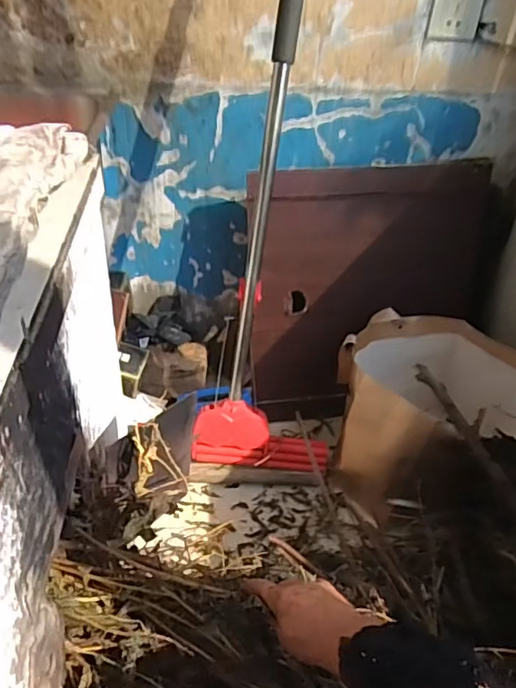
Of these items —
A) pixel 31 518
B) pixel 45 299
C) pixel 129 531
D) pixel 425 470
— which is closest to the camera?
pixel 31 518

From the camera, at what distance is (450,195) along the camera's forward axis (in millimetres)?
1210

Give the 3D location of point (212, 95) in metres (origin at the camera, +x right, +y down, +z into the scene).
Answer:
(-0.085, -0.452, 1.116)

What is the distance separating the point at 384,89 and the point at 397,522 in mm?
799

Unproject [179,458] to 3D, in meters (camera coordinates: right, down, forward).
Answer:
(-0.113, 0.167, 0.795)

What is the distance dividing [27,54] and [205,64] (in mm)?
312

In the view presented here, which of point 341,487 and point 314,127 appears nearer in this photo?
point 341,487

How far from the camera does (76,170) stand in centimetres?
68.1

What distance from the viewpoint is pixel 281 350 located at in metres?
1.20

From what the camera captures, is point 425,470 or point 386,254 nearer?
point 425,470

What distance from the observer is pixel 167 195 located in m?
1.20

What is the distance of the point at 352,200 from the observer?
1191 millimetres

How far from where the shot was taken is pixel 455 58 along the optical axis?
1.12 meters

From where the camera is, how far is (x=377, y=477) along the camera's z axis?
98.8 cm

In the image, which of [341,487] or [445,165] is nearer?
[341,487]

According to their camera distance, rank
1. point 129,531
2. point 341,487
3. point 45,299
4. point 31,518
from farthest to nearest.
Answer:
point 341,487 > point 129,531 > point 45,299 > point 31,518

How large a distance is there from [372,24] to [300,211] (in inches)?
12.84

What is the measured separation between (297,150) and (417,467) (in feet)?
2.17

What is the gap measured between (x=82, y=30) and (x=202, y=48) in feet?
0.68

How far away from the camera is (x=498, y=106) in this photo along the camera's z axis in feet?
3.83

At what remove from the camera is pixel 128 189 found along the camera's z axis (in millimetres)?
1188

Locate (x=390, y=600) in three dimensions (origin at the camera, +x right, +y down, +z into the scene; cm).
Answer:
(18.4, 35.6, 74.4)

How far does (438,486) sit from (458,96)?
2.420ft
